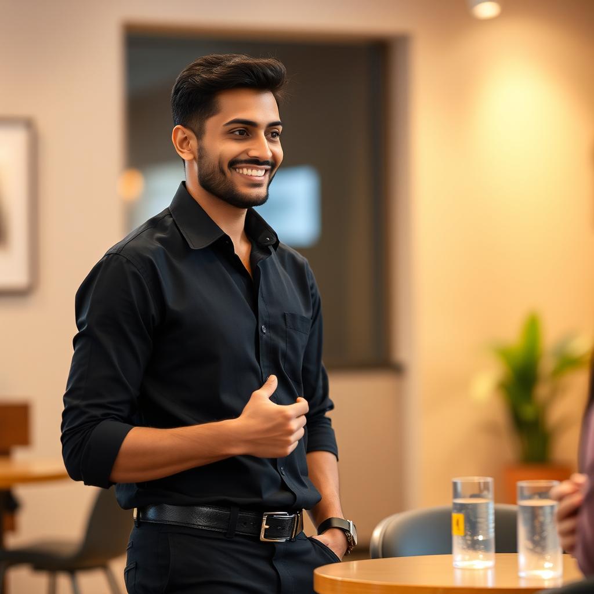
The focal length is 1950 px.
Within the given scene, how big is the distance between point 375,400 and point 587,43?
2394 mm

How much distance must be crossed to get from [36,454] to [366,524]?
2.16 metres

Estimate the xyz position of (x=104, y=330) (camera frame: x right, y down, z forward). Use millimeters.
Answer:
(-339, 60, 3445)

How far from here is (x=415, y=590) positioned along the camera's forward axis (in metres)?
3.21

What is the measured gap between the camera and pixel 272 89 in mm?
3932

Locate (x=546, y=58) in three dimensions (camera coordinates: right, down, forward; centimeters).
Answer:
(143, -136, 1116)

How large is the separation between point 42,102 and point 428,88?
224 centimetres

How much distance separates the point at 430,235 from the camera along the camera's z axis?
35.5 ft

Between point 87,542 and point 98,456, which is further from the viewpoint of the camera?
point 87,542

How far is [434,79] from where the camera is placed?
10812 mm

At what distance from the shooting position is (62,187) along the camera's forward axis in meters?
9.86

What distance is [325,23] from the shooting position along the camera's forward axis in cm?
1055

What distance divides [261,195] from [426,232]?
23.0 feet

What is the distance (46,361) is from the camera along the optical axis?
9.74 m

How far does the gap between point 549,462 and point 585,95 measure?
7.22 ft

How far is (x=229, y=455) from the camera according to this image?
11.1 ft

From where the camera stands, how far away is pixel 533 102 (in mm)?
11133

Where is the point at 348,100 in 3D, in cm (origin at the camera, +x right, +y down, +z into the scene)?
(30, -113, 1130)

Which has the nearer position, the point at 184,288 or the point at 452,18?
the point at 184,288

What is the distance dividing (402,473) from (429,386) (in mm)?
621

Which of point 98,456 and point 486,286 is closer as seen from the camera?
point 98,456

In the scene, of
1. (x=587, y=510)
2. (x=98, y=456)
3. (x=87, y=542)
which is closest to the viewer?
(x=587, y=510)

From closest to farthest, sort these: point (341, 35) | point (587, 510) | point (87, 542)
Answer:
point (587, 510)
point (87, 542)
point (341, 35)
